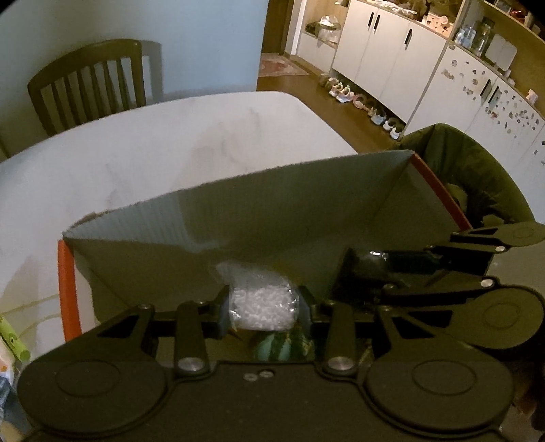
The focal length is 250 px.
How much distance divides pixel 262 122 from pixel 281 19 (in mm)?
2777

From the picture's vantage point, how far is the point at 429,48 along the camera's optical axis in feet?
3.709

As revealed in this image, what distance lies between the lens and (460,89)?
1092mm

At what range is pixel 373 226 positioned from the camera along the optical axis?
10.83 inches

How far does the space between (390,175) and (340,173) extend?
68 millimetres

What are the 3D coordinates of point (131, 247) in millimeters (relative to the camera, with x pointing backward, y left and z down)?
(-147, 88, 10)

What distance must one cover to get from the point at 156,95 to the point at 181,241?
3.532ft

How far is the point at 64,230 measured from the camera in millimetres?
222

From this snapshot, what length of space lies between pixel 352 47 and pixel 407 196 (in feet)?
7.429

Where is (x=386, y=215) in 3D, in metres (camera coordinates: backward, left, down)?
(-0.254, -0.128, -0.018)

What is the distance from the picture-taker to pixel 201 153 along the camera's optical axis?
30.9 centimetres

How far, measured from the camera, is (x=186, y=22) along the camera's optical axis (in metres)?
0.709

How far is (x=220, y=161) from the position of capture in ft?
1.004

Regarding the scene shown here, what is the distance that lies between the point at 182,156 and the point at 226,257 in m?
0.168

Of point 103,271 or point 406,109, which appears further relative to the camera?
point 406,109

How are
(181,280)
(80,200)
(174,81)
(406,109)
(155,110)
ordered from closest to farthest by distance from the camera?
(181,280) → (80,200) → (155,110) → (174,81) → (406,109)

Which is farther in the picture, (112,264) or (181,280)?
(181,280)

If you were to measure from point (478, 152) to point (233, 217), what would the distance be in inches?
24.65

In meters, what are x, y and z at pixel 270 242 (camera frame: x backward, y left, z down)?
(-0.222, -0.002, 0.009)

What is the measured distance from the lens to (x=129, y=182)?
27.0 centimetres

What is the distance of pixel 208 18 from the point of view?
2.399ft

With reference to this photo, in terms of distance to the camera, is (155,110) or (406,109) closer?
(155,110)

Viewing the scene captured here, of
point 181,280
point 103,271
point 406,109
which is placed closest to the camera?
point 103,271
